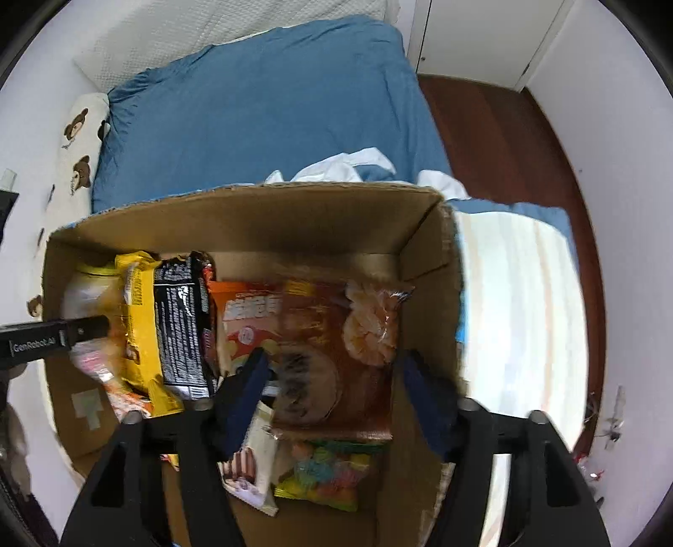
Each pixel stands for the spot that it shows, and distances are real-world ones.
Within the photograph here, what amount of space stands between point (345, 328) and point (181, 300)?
0.149 meters

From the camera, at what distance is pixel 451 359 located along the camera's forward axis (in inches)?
4.09

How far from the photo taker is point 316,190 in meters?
0.109

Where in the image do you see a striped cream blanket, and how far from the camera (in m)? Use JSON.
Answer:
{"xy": [522, 303], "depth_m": 0.211}

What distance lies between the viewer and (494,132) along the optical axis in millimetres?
1275

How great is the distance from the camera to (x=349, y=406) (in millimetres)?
196

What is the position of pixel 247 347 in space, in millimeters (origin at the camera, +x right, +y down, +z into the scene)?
(-69, 46, 184)

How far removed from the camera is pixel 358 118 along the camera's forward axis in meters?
0.746

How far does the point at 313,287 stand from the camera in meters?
0.195

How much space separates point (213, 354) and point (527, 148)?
205.3cm

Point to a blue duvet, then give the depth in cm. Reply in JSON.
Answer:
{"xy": [269, 105], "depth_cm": 73.6}

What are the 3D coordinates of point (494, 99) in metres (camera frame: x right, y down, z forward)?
(1.211, -1.444, 1.318)

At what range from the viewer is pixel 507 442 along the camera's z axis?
0.192 ft

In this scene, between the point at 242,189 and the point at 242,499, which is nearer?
the point at 242,189

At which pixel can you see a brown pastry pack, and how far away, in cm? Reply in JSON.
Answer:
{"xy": [332, 336], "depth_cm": 19.2}

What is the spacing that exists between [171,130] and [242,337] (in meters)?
0.999

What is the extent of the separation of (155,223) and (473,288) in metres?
0.267

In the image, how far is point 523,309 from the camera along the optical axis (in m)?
0.210

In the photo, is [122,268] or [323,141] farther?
[323,141]

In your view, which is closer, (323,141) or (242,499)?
(242,499)

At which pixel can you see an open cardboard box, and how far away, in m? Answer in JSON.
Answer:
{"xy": [311, 219], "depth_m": 0.146}
